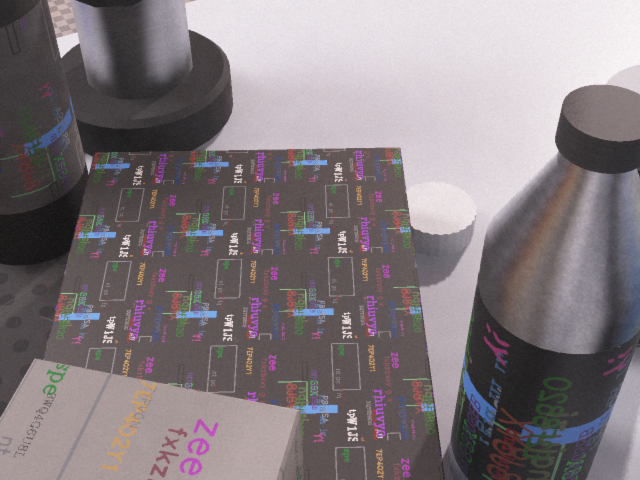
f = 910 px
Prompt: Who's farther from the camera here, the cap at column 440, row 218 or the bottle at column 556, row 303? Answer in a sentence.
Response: Of the cap at column 440, row 218 and the bottle at column 556, row 303, the one farther from the camera is the cap.

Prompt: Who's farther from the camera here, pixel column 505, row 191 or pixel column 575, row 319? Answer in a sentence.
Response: Of pixel column 505, row 191 and pixel column 575, row 319, the one farther from the camera is pixel column 505, row 191.

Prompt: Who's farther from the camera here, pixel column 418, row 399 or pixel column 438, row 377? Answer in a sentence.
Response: Of pixel column 418, row 399 and pixel column 438, row 377, the one farther from the camera is pixel column 438, row 377.

